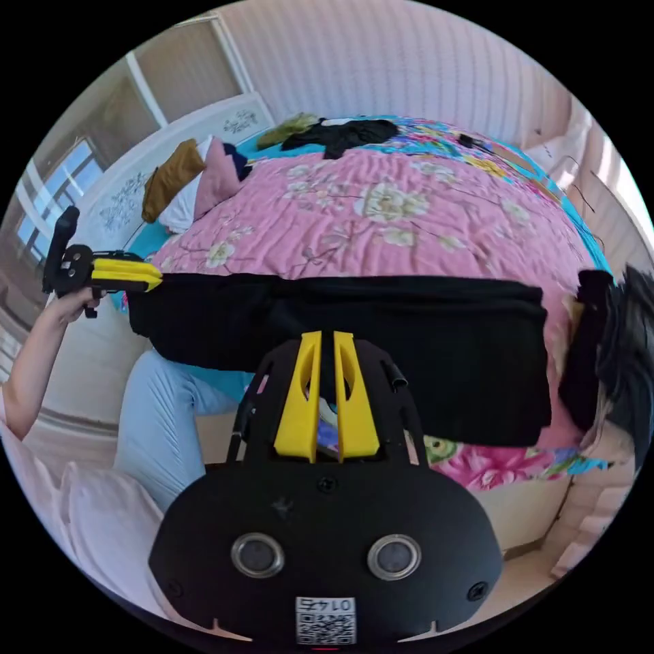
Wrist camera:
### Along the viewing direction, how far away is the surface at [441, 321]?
0.284 m

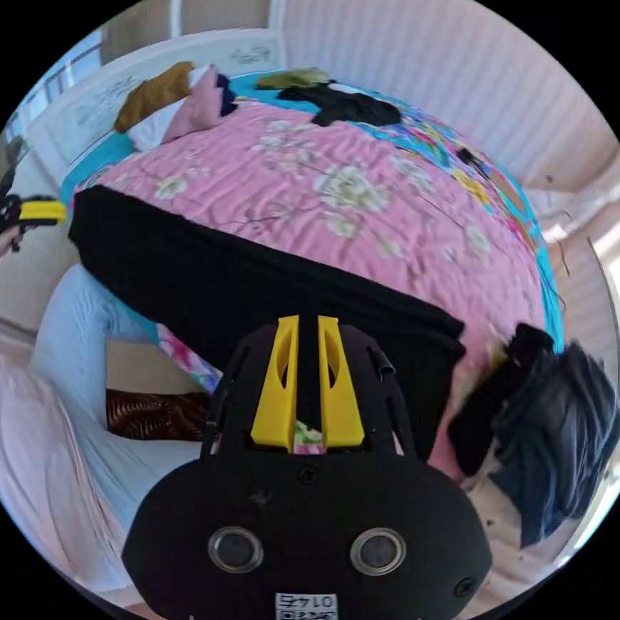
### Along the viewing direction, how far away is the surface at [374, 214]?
0.467 m

